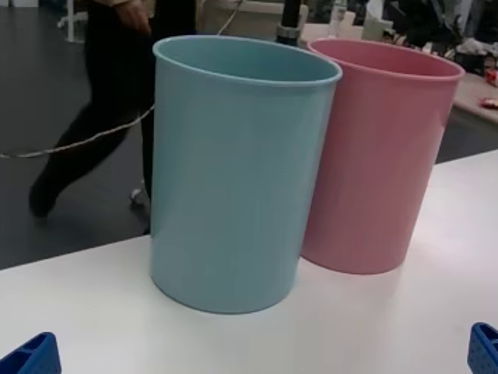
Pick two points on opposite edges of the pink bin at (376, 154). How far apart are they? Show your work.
Real span ≈ 26.5 cm
Opposite edges: (378, 273), (386, 43)
Span in pixels = sqrt((386 - 378)^2 + (273 - 43)^2) = 230 px
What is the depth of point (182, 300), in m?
0.509
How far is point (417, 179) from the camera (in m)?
0.567
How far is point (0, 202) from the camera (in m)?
2.352
